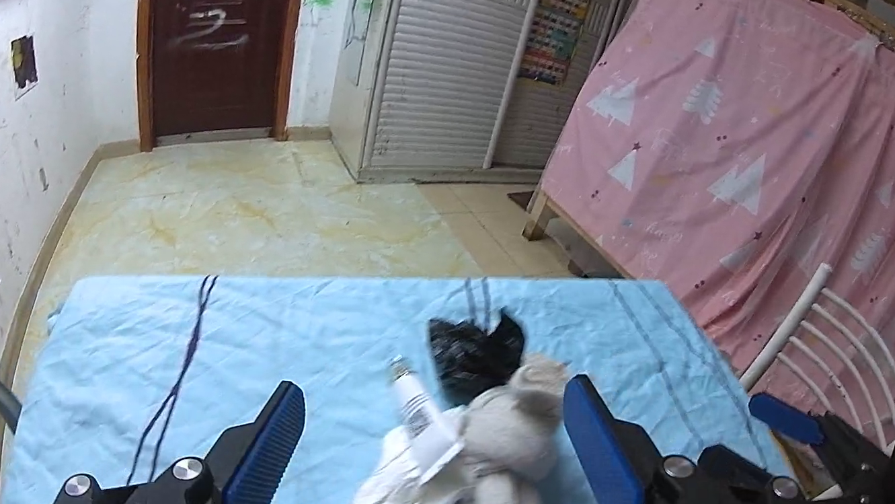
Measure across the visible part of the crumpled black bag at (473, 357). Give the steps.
Real span ≈ 5.5 cm
Opposite edges: (434, 363), (523, 351)
Apparent span = √((523 − 434)² + (363 − 351)²) = 90 px
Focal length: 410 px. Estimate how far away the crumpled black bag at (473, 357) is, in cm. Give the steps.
Distance from the camera = focal length × real span / apparent span = 410 × 5.5 / 90 = 25.1 cm
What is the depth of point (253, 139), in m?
2.25
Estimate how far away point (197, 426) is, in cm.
19.7
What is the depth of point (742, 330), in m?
1.11
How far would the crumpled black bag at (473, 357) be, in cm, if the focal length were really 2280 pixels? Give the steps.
Distance from the camera = focal length × real span / apparent span = 2280 × 5.5 / 90 = 139.3 cm
